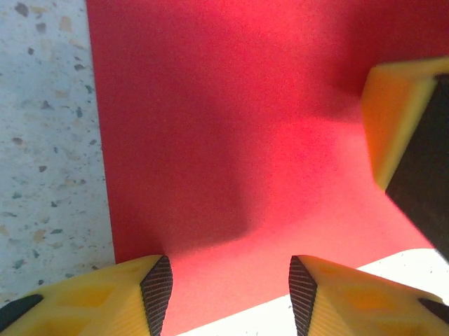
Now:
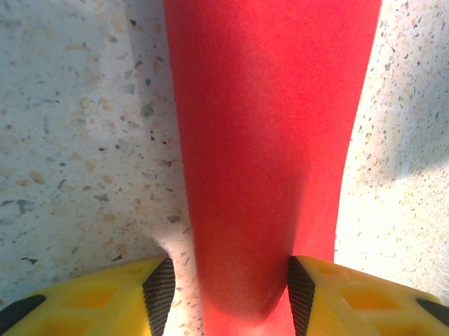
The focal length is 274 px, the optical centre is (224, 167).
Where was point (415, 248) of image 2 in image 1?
out of view
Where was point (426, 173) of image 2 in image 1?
out of view
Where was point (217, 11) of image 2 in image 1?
out of view
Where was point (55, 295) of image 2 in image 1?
on the gripper
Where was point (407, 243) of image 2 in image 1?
out of view
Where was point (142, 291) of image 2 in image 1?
on the gripper
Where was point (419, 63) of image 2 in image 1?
out of view
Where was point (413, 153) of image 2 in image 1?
out of view
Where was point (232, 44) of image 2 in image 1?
out of view
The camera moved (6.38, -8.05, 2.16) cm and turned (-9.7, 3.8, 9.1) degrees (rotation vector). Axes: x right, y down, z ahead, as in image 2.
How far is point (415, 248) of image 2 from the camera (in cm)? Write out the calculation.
Same point in image 1: out of view, so can't triangulate
Estimated depth ~ 22.4 cm
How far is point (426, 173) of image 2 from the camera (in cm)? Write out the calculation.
Same point in image 1: out of view, so can't triangulate
Estimated depth ~ 18.6 cm
